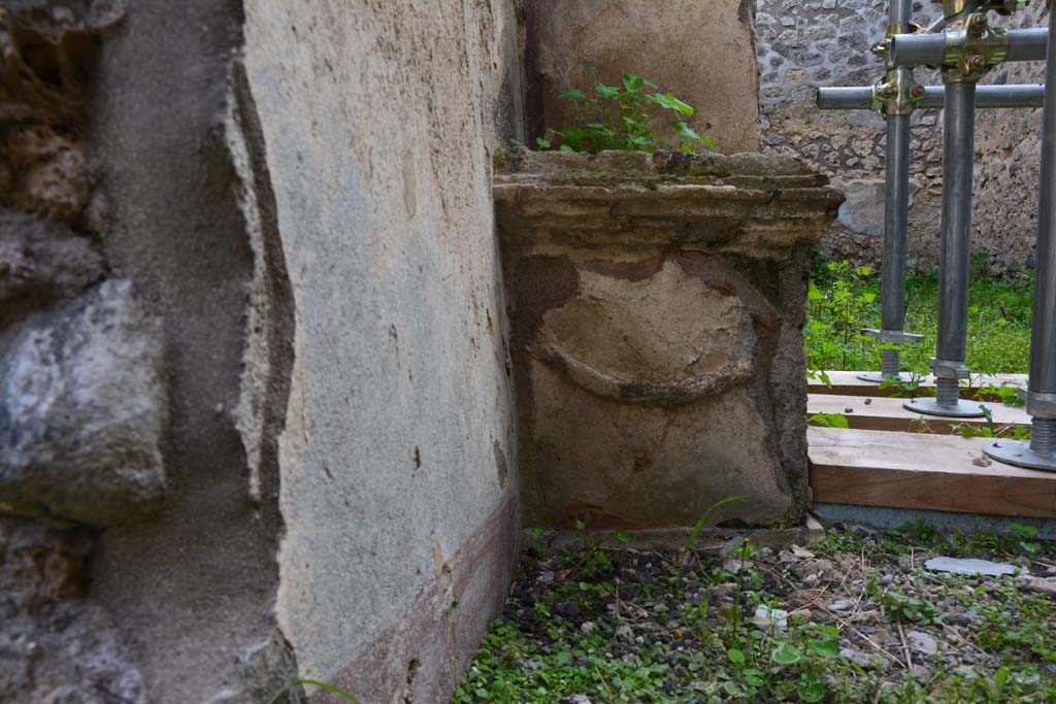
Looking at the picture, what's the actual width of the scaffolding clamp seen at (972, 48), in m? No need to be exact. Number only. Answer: 0.1
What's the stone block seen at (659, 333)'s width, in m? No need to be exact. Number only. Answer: 0.5
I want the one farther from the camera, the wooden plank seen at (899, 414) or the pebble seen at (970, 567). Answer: wooden plank
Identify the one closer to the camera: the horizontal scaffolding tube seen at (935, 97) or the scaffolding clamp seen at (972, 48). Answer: scaffolding clamp
